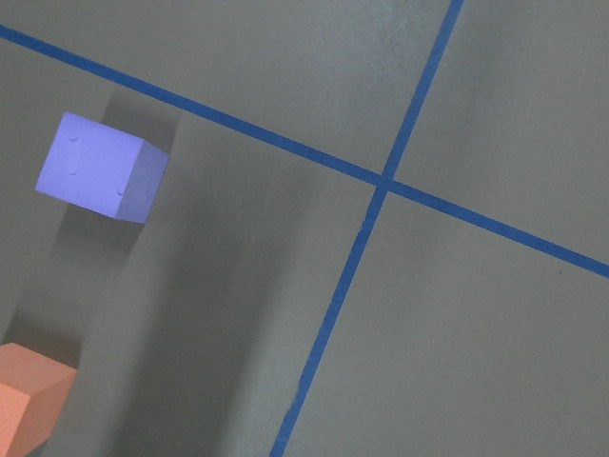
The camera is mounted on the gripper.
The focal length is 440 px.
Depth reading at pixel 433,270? The camera is 14.3 in from pixel 433,270.
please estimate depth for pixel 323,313 I'd estimate 14.3 in.
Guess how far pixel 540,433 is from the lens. It's about 14.1 in away.
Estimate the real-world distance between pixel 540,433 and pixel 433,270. It comes to 6.3 in.
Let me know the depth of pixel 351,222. Approximately 14.4 in.
